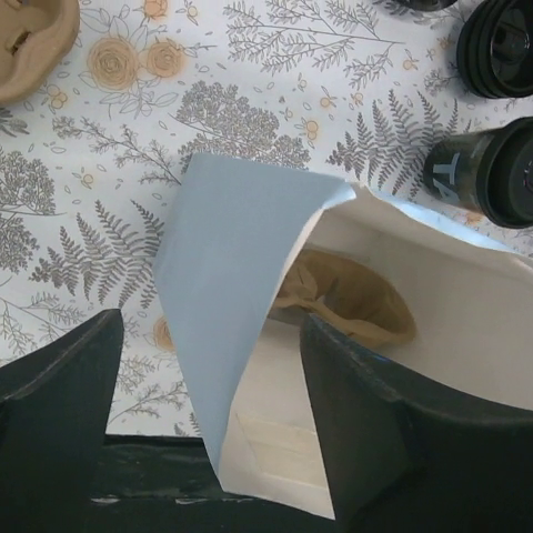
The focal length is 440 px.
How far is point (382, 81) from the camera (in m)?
0.398
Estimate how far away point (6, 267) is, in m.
0.366
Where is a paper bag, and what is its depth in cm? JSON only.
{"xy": [492, 311], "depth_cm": 28.8}
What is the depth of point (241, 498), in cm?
48.8
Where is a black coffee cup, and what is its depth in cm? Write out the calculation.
Position in the image: (512, 174)
Opposite edges: (491, 130), (517, 228)
Apparent span = sqrt((517 - 491)^2 + (228 - 130)^2) = 101 px
Physical span ≈ 8.2 cm
Depth = focal length * physical span / apparent span = 440 * 8.2 / 101 = 35.7 cm
